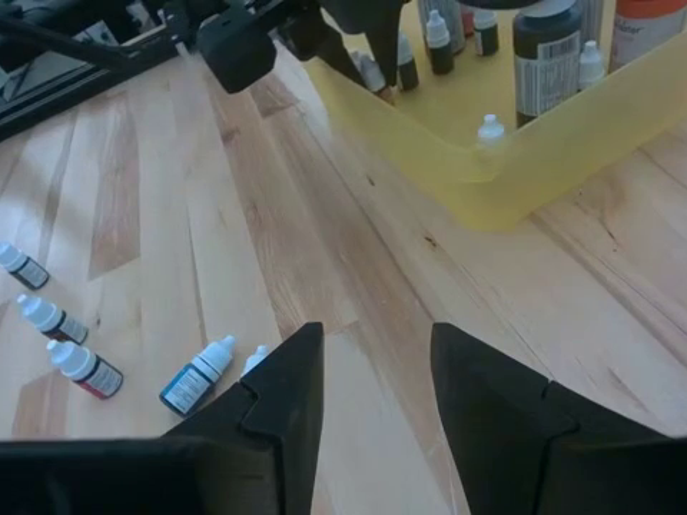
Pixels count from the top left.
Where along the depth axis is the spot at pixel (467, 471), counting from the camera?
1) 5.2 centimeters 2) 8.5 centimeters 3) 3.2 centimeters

2

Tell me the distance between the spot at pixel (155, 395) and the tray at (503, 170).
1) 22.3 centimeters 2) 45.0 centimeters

1

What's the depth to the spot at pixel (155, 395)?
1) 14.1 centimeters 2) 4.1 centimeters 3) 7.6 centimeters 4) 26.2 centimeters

4

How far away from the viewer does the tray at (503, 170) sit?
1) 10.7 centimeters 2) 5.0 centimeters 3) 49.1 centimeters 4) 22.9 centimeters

4

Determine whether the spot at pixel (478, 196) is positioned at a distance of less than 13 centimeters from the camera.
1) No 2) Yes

1

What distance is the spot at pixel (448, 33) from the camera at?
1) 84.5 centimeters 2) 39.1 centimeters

2

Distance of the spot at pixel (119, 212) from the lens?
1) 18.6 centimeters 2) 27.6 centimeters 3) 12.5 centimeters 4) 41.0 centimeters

4

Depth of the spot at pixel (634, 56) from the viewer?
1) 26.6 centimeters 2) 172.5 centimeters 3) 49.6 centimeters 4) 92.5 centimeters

1

